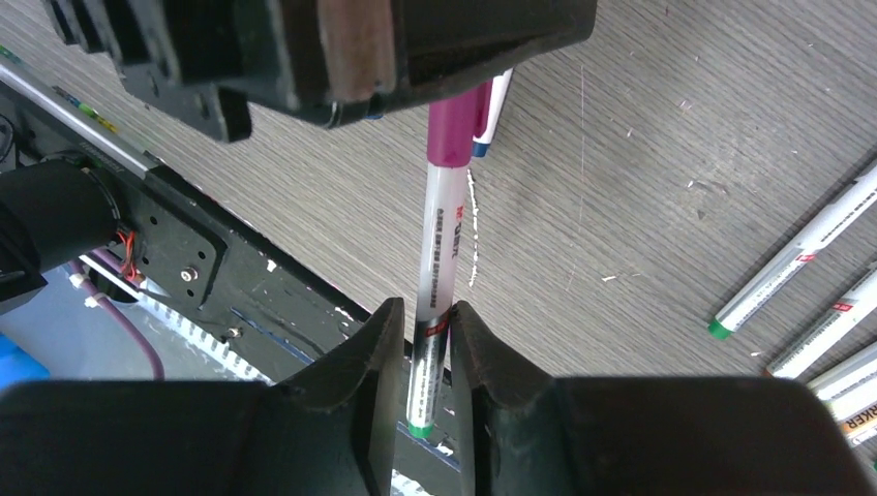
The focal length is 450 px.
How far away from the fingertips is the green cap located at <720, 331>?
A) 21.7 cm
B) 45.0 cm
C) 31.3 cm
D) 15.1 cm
D
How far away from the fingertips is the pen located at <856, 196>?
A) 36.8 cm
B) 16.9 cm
B
